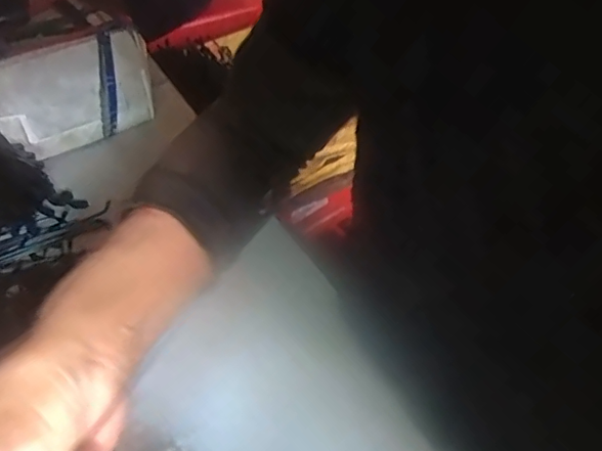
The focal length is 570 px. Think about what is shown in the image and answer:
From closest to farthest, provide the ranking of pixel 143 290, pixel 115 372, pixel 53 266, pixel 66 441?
1. pixel 66 441
2. pixel 115 372
3. pixel 143 290
4. pixel 53 266

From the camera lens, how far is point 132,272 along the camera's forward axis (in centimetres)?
26.6

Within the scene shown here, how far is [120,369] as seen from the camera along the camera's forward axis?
0.777 feet

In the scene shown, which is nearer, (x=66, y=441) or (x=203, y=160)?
(x=66, y=441)

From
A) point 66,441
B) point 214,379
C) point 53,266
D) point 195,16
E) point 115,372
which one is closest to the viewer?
point 66,441

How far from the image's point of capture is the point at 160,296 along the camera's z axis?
0.275m

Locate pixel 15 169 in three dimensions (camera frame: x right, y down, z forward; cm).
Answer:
(-19.0, -3.7, 36.9)

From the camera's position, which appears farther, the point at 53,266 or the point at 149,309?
the point at 53,266

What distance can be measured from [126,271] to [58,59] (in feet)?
0.706

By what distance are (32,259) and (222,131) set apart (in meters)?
0.154

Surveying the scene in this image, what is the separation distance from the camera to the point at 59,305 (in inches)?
9.05

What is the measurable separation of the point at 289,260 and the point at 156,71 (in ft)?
0.794

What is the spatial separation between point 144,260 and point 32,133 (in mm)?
198

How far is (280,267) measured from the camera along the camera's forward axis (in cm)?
34.3

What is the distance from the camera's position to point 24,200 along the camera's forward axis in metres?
0.379

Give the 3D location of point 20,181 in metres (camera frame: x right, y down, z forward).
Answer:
(-0.188, -0.030, 0.372)

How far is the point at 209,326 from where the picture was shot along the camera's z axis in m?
0.322

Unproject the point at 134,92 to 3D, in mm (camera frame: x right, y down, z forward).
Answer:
(-131, -103, 444)

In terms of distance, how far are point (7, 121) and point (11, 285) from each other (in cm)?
12.3

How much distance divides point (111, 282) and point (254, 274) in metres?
0.100

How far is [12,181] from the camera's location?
36.9cm

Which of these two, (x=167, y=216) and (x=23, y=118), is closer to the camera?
(x=167, y=216)

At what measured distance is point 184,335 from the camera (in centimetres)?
31.8
